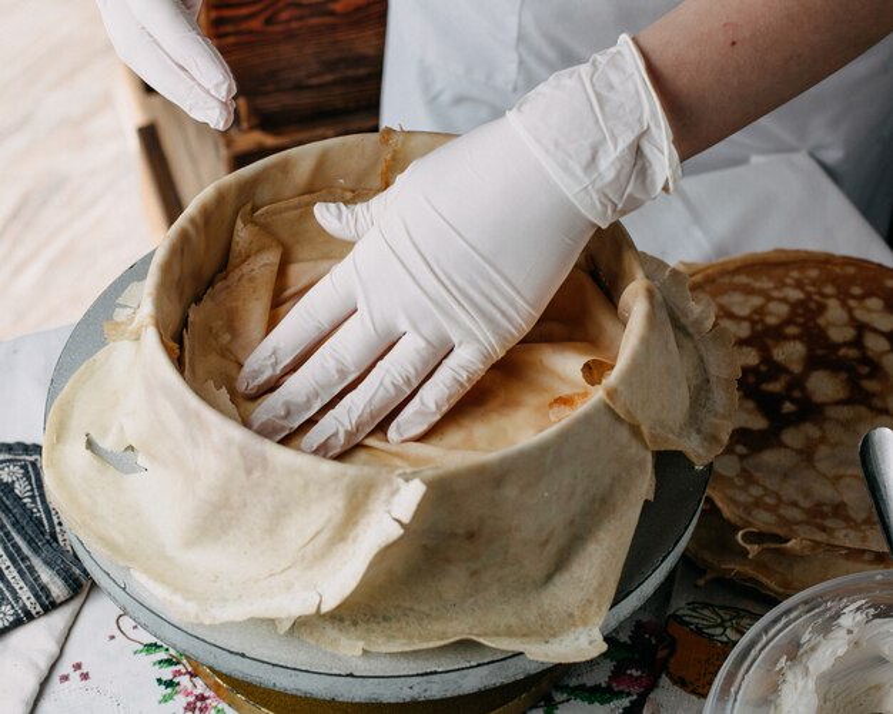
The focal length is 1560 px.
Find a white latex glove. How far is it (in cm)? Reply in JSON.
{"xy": [461, 255], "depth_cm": 66.5}
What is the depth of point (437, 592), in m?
0.596
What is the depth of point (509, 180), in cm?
66.0
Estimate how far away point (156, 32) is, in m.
0.712
